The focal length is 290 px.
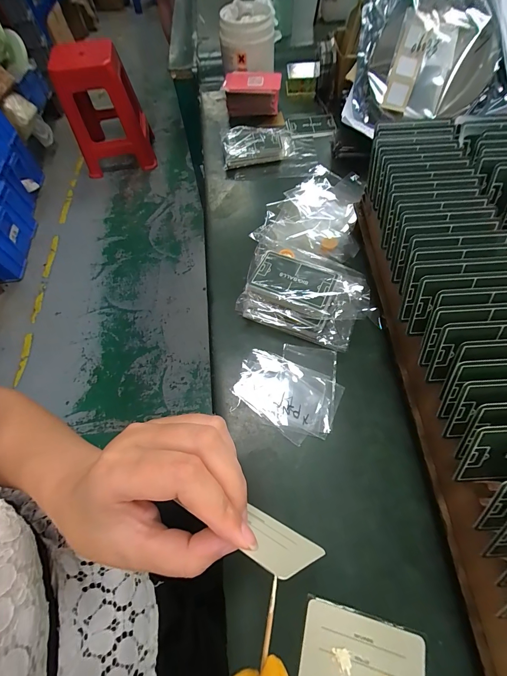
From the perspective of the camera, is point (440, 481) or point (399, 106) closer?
point (440, 481)

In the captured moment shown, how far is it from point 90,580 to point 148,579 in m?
0.07

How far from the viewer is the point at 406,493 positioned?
251 mm

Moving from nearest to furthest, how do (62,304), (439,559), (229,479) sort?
(229,479)
(439,559)
(62,304)

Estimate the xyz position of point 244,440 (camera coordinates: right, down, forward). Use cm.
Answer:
(-0.9, 9.9, 27.7)

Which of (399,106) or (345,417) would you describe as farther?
(399,106)

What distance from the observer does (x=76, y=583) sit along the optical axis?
27.4 centimetres

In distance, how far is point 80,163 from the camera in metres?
1.77

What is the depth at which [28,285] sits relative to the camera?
1.35 m

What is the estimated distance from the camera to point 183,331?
1202mm

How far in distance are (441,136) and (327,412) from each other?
1.048 feet

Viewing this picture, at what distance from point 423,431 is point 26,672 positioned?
0.32 meters

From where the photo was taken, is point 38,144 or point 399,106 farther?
point 38,144

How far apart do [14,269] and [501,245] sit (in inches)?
68.30

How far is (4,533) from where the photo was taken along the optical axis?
0.634ft

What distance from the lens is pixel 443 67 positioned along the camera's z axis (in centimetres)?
40.8

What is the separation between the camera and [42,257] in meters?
1.45

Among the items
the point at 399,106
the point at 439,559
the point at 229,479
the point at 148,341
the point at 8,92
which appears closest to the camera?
the point at 229,479

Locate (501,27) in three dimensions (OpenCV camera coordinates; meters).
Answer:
(0.351, -0.440, 0.406)

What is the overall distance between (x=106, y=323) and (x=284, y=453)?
118.6cm

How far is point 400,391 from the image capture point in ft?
0.96

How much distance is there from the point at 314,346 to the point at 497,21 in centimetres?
54.4

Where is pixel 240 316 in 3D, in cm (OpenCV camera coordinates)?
(-1.5, -2.5, 33.8)
